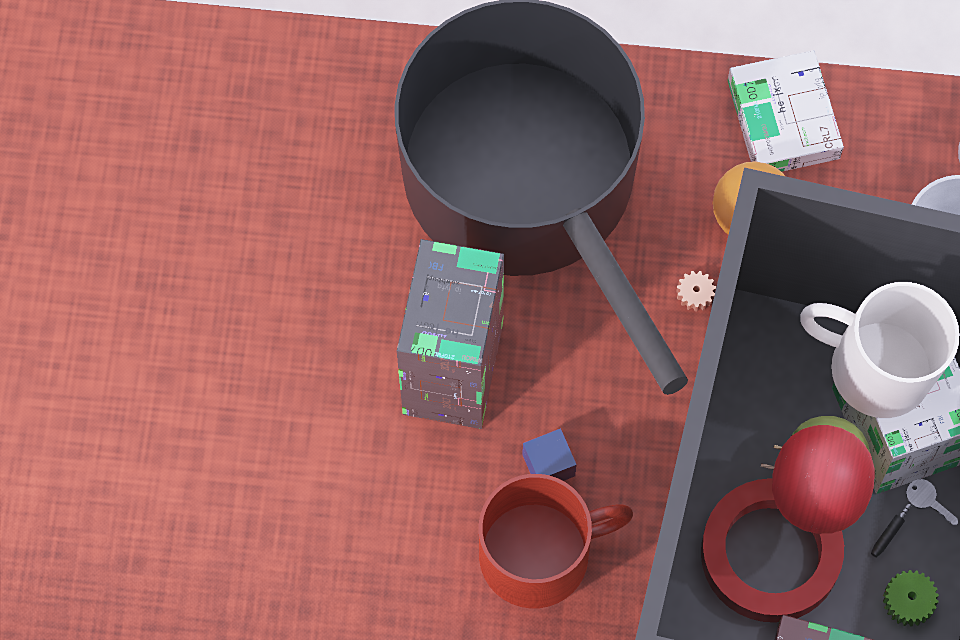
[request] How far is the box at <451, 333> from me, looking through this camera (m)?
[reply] 2.11
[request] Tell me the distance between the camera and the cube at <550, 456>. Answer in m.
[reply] 2.21
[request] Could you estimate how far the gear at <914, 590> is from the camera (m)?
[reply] 2.19
